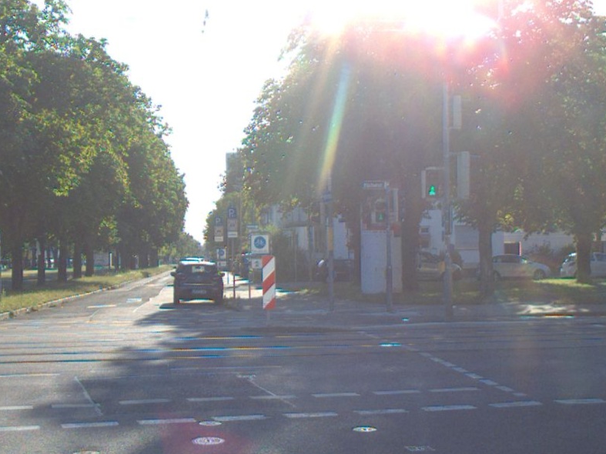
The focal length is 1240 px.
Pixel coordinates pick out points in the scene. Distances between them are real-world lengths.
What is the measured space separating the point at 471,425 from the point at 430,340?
29.0 feet

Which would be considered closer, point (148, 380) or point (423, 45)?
point (148, 380)

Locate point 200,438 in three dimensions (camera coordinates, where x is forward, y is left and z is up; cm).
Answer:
(1065, 88, -174)

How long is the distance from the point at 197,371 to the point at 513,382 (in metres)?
4.01

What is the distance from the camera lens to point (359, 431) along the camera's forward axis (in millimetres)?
10847

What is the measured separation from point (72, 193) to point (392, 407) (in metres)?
53.8

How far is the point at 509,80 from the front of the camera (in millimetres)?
33646

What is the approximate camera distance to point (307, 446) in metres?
9.92

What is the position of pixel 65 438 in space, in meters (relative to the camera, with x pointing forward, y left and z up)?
(10.58, 2.05, -1.73)

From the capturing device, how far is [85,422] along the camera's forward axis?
1153cm

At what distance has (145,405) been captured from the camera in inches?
495

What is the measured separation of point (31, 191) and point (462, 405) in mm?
47501

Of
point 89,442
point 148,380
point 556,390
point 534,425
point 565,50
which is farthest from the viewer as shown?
point 565,50

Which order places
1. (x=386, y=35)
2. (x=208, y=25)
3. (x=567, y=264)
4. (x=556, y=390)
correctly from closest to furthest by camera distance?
(x=556, y=390), (x=208, y=25), (x=386, y=35), (x=567, y=264)

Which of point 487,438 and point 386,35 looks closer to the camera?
point 487,438

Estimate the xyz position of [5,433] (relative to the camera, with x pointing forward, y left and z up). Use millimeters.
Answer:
(10796, 2620, -1732)

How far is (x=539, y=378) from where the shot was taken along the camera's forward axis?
47.6 feet

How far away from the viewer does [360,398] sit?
13.0m

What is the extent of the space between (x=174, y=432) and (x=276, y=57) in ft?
121

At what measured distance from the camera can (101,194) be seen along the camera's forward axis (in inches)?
3117

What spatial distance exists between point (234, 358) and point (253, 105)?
132 feet

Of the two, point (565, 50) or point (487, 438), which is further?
point (565, 50)

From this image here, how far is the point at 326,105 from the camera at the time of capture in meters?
43.6
